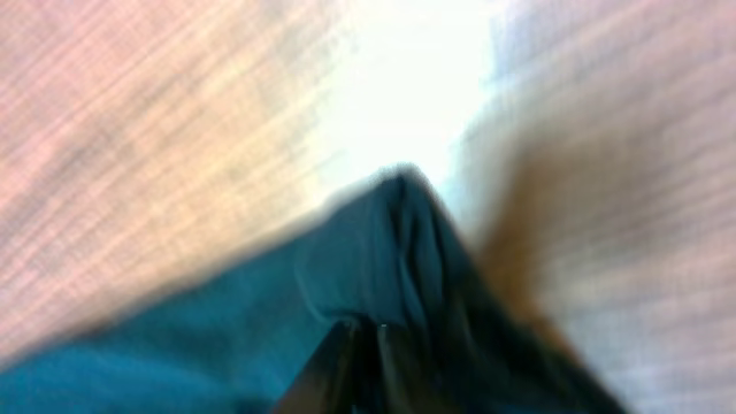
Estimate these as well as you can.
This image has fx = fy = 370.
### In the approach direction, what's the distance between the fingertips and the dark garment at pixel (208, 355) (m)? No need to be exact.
That'd be 0.03 meters.

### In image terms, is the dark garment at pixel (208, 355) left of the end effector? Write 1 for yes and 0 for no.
1

